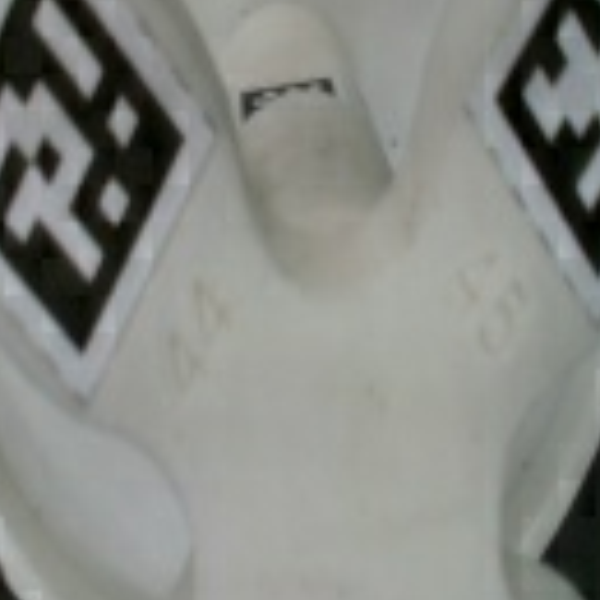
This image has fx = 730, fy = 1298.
- Distance of point [66, 131] relative to point [588, 486] (inches)? Roughly is fine. Return JSON.
- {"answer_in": 8}
- Out of point [256, 523] and point [588, 486], which is closer in? Return JSON.
- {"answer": "point [256, 523]"}
- Figure out whether point [53, 537] or point [66, 131] is nearer the camera. Return JSON.
- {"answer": "point [66, 131]"}
- Give me the range from the camera to point [436, 113]. (Unit: inches) Roughly is fine. Return JSON.
- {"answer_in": 3}
- Tell me the distance from the camera to point [108, 173]. (Unit: inches) Roughly is fine. Return JSON.
- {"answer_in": 3}
- Depth reading at point [233, 288] (inches)? Roughly is fine. Return JSON.
- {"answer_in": 3}
- What's the spatial distance between point [53, 537] and point [256, 523] (inches)? Roughly is fine. Return JSON.
- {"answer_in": 5}
- Length of the straight line joining point [436, 113] and point [233, 288] (inches)? Roughly is fine. Return JSON.
- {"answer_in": 1}
